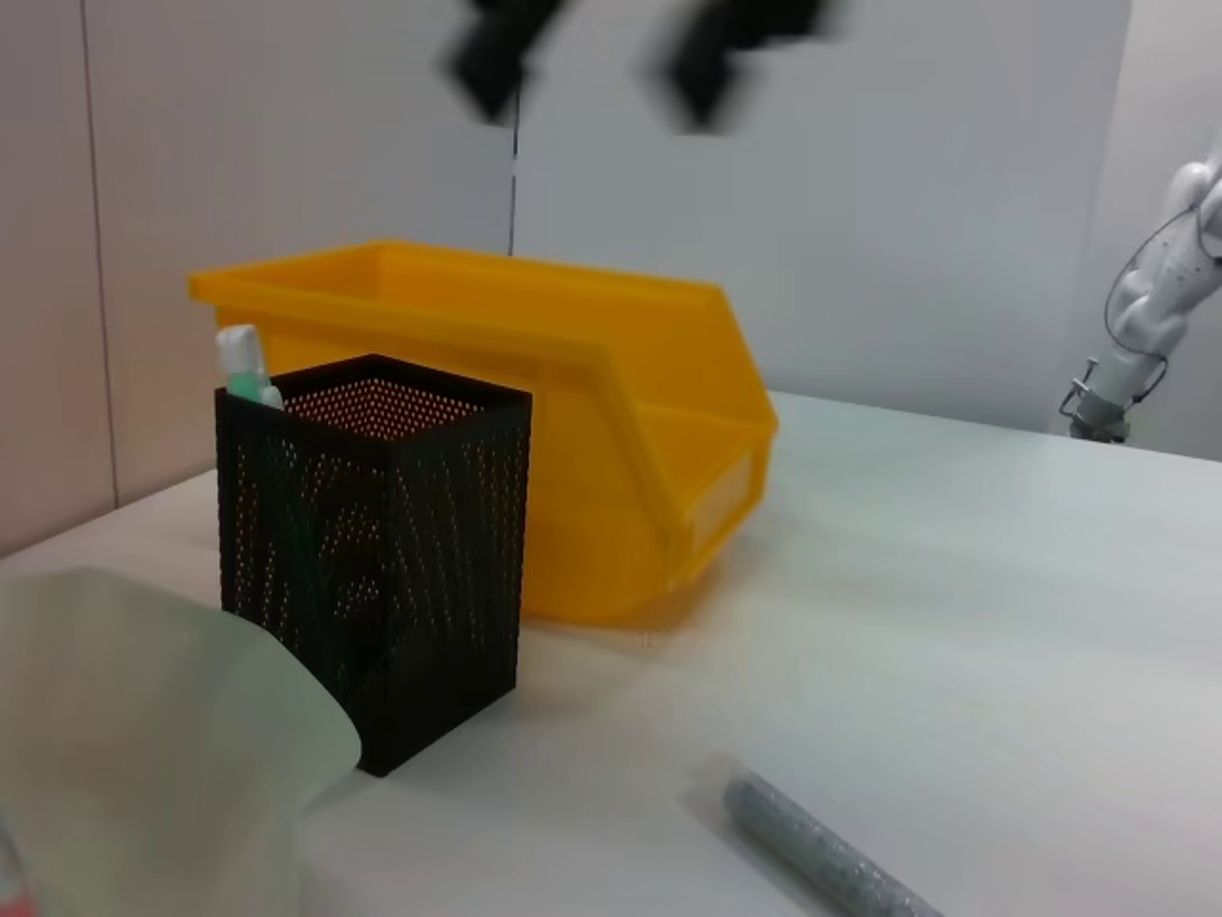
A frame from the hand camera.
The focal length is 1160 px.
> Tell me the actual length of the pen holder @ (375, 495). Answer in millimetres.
143 mm
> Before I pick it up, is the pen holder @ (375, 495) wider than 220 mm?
Nope
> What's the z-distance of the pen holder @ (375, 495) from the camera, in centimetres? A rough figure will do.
33 cm
